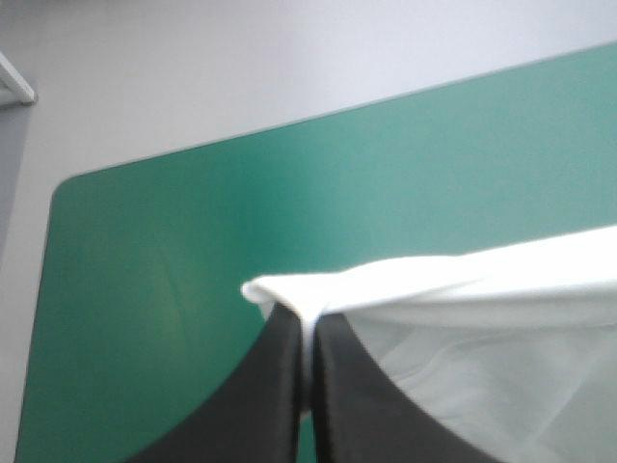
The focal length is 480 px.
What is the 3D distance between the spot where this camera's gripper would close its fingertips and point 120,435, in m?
0.467

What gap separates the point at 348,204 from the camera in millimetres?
590

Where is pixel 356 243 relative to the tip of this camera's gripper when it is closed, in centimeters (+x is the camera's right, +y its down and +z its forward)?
(5.9, 1.1, 44.1)

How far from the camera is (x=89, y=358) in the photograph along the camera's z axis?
0.545 m

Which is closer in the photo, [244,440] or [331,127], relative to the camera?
[244,440]

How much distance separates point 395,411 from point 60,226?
67.7 centimetres

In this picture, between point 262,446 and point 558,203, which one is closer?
point 262,446

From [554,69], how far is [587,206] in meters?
0.204

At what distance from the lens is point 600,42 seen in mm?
643

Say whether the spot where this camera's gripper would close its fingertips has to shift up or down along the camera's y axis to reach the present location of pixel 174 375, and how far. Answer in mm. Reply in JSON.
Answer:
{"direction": "down", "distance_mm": 150}

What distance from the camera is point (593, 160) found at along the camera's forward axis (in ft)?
1.823

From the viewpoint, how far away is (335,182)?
23.97 inches

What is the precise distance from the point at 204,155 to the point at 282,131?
11.5 cm

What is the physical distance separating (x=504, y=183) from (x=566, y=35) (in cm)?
26.1

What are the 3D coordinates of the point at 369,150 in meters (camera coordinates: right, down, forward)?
(0.085, -0.074, 0.622)

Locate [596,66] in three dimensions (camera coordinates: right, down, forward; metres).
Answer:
(0.375, -0.182, 0.619)

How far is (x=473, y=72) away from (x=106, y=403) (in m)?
0.609

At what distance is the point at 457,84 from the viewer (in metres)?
0.648

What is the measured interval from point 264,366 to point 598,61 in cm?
69.6

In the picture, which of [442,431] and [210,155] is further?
[210,155]

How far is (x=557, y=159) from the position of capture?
1.853ft

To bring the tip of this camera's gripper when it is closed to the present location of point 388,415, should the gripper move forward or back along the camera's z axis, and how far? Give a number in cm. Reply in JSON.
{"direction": "back", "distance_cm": 5.0}

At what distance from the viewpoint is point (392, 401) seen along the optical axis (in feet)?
0.243

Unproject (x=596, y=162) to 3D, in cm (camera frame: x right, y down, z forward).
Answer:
(33.5, -5.2, 55.4)

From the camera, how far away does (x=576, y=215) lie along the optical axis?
20.77 inches
